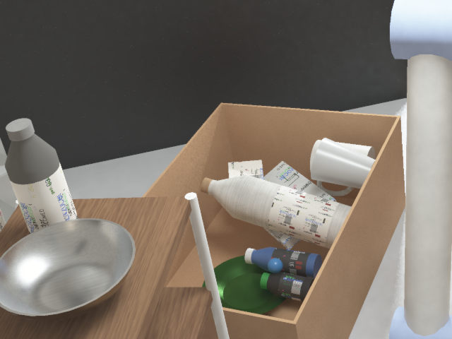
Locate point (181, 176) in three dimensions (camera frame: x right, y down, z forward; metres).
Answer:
(-0.090, 0.014, 1.652)

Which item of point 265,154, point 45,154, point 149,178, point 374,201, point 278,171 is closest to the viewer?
point 45,154

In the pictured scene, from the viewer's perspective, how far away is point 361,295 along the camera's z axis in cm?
148.9

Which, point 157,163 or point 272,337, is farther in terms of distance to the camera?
point 157,163

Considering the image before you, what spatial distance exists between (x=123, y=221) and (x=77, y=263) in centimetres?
9.1

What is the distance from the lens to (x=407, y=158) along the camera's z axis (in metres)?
1.127

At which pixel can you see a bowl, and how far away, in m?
[65, 269], 0.945 m

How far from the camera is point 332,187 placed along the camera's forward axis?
1.786m

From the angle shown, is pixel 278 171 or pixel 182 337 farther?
pixel 278 171

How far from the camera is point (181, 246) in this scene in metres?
1.680

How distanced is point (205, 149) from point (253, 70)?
36.9 centimetres

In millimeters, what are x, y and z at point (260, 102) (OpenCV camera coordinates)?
(87, -170, 2070)

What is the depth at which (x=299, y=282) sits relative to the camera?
148.9 cm

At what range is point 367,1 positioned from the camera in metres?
1.960

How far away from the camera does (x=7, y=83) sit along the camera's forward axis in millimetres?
1958

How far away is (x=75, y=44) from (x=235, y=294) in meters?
0.743

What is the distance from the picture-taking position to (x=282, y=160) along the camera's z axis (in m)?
1.803

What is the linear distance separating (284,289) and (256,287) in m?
0.105
